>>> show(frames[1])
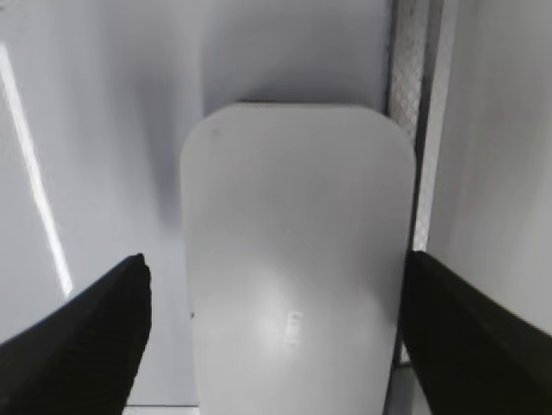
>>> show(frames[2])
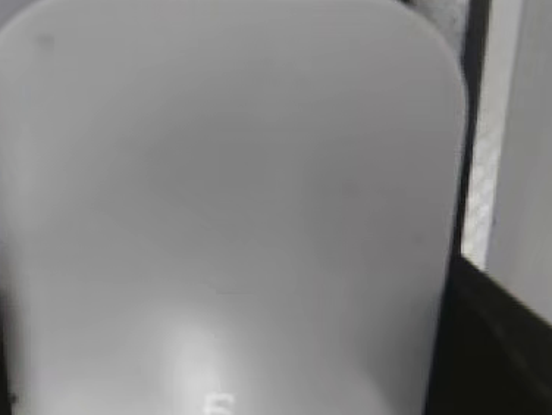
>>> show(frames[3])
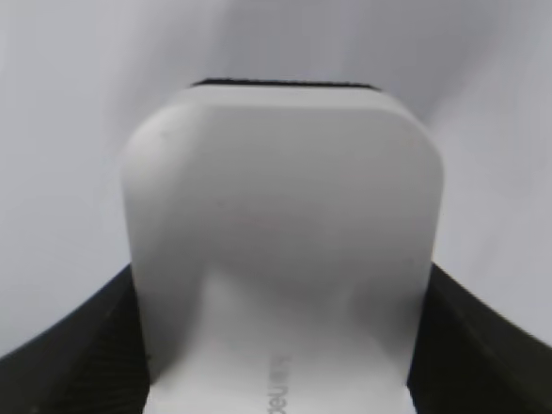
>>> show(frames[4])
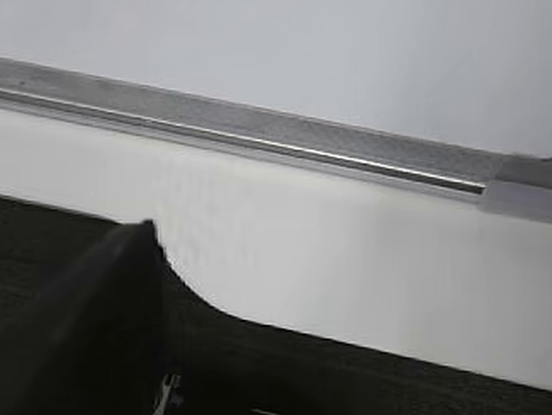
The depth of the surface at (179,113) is 323 mm.
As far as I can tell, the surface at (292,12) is 328 mm from the camera.
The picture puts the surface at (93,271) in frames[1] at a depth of 169 mm.
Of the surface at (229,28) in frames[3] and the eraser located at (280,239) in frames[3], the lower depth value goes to the eraser located at (280,239) in frames[3].
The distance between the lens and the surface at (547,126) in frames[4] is 298 mm.
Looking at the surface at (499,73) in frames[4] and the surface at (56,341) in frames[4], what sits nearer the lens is the surface at (56,341) in frames[4].
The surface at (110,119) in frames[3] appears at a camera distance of 198 mm.
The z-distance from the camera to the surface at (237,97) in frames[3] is 84 mm.
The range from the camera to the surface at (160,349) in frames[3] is 104 mm.
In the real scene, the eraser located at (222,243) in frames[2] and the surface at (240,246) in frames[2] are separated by 2 mm, point to point.
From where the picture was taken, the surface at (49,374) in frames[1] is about 70 mm away.
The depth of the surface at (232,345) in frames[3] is 102 mm.
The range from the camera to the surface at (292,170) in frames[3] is 85 mm.
